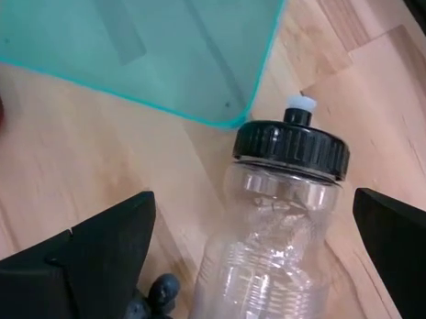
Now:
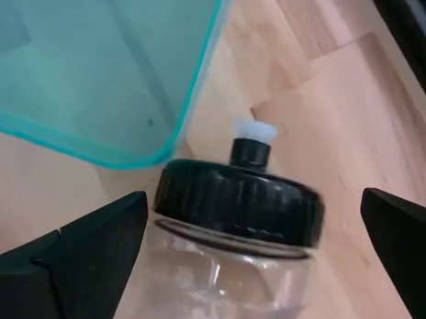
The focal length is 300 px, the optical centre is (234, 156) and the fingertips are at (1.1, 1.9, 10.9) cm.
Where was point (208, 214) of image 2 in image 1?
[271, 151]
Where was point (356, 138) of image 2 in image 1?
[386, 111]
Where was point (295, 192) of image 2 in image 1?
[326, 138]
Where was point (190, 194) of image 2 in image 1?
[258, 140]
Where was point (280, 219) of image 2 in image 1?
[316, 153]
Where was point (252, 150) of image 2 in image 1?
[298, 116]
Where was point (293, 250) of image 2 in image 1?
[325, 176]
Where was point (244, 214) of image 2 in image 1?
[293, 150]
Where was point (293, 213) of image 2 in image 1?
[324, 150]
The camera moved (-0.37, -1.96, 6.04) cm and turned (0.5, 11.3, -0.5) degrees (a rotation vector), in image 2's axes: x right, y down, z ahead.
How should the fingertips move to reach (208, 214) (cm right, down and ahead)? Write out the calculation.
Same point in image 1: (271, 151)
Lens distortion: small
Corrected for the turn = (271, 151) rotated by (-0.5, -11.3, 0.5) degrees = (212, 154)
Disparity in y = 154 - 214 = -60 px
Pixels from centre = 154 - 156 = -2 px
Depth = (focal length * move down - pixels from centre * move ahead) / disparity = (300 * (-1.96) - (-2) * 6.04) / (-60) = (-588 - (-12.08)) / (-60) = -575.92 / (-60) = 9.6 cm
Right of the camera = (x - centre x) * depth / focal length = (208 - 234) * 9.6 / 300 = -0.8 cm
Down from the camera = (y - centre y) * depth / focal length = (214 - 156) * 9.6 / 300 = 1.9 cm
From the fingertips = (right, down, depth) - fingertips = (-0.8, 1.9, 9.6) - (1.1, 1.9, 10.9) = (-1.9, 0.0, -1.3) cm
Would closing now pinch that exact spot? yes
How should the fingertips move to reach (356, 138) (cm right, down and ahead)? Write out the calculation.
Same point in image 1: (386, 111)
Lens distortion: small
Corrected for the turn = (386, 111) rotated by (-0.5, -11.3, 0.5) degrees = (318, 118)
Disparity in x = 318 - 356 = -38 px
Pixels from centre = 318 - 234 = 84 px
Depth = (focal length * move right - pixels from centre * move ahead) / disparity = (300 * (-0.37) - 84 * 6.04) / (-38) = (-111 - 507.36) / (-38) = -618.36 / (-38) = 16.3 cm
Right of the camera = (x - centre x) * depth / focal length = (356 - 234) * 16.3 / 300 = 6.6 cm
Down from the camera = (y - centre y) * depth / focal length = (138 - 156) * 16.3 / 300 = -1.0 cm
From the fingertips = (right, down, depth) - fingertips = (6.6, -1.0, 16.3) - (1.1, 1.9, 10.9) = (5.5, -2.9, 5.4) cm
Would closing now pinch that exact spot? no
